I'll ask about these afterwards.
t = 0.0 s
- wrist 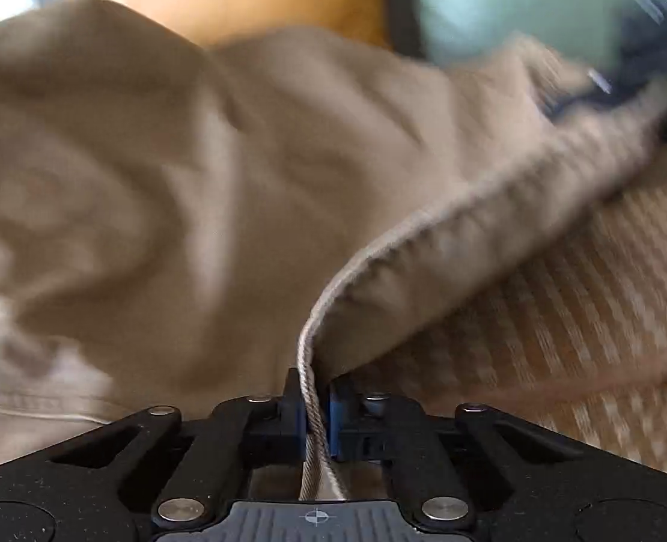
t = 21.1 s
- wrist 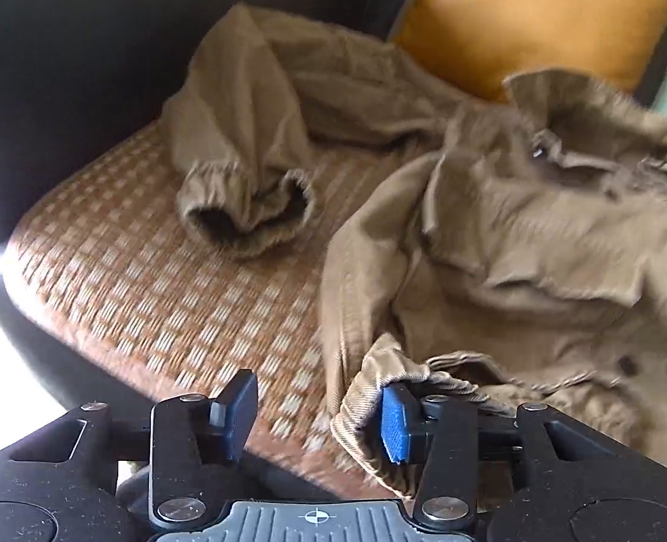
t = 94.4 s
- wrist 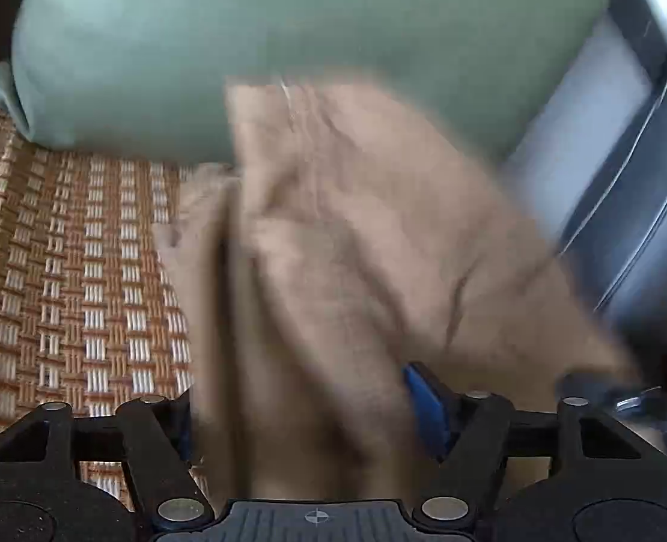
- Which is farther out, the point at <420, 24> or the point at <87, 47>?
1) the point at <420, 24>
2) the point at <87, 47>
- 1
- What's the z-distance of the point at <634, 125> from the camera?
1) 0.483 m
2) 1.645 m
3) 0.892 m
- 1
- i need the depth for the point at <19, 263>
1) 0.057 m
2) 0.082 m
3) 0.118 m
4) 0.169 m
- 4
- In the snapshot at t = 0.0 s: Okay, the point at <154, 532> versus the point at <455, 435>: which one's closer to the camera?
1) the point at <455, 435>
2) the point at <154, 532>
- 2
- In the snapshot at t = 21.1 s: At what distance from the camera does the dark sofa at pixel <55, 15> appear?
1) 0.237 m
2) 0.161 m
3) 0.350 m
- 1
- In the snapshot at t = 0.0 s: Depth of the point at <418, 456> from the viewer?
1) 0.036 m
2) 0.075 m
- 2
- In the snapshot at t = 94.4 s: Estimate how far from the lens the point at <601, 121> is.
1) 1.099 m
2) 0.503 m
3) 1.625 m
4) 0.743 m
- 2
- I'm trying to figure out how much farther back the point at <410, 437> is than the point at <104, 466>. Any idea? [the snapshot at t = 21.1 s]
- 0.020 m.
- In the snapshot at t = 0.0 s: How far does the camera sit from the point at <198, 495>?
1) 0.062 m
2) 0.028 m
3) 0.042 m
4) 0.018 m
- 1
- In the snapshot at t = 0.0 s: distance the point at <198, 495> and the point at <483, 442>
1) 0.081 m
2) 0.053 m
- 2
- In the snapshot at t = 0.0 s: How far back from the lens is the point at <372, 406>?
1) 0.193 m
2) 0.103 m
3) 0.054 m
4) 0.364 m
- 2
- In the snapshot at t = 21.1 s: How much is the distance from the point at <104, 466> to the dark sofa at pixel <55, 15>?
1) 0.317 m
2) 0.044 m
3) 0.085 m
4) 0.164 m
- 1
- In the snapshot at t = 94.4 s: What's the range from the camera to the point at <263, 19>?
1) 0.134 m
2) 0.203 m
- 2
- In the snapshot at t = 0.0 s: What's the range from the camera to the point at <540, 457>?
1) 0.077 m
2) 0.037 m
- 1
